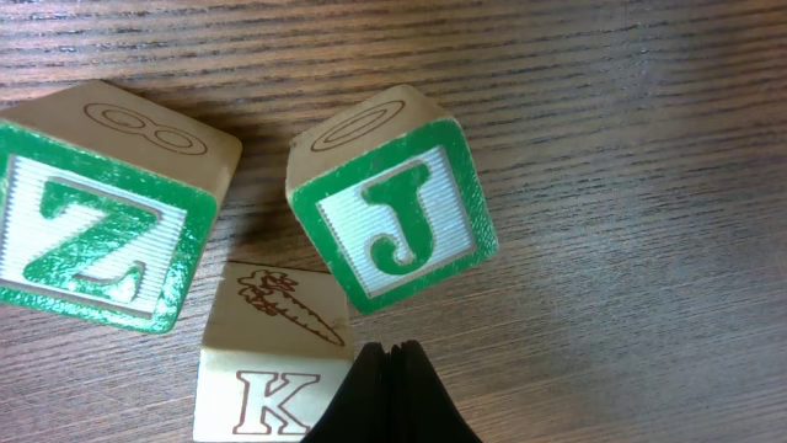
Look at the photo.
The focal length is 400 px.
Scanning the photo from top to bottom, which of the green-faced wooden cube located at (386,196) or the circle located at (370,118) would you reach first?
(1) the circle (2) the green-faced wooden cube
1
In top-left-origin pixel coordinates, would checking whether the y of the green-faced wooden cube located at (386,196) is below the y of the circle numerically return true?
(1) no (2) yes
1
